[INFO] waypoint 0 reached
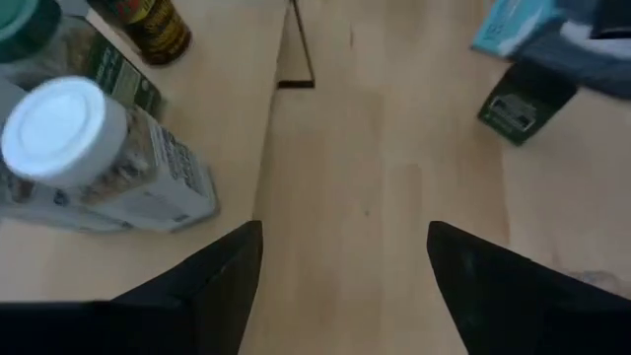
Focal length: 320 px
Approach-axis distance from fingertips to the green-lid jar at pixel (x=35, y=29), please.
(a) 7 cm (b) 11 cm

a

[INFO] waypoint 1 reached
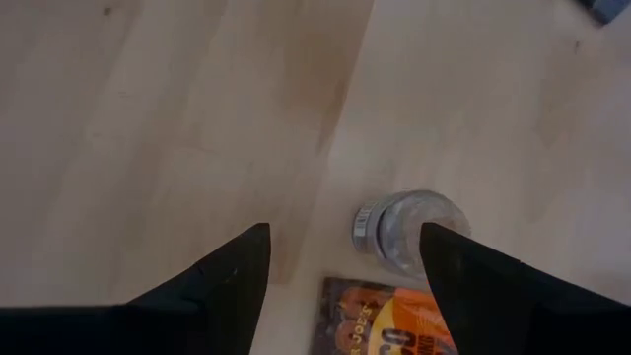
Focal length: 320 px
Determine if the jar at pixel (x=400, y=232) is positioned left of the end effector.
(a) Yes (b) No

b

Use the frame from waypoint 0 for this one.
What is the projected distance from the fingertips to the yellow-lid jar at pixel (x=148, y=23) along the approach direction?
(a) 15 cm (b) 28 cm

a

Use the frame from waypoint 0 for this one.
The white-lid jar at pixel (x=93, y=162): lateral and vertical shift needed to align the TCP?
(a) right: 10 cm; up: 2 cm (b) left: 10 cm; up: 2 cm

b

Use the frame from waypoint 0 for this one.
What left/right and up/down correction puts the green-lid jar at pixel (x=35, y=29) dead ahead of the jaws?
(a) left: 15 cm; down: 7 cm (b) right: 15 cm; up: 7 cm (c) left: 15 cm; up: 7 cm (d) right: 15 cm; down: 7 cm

c

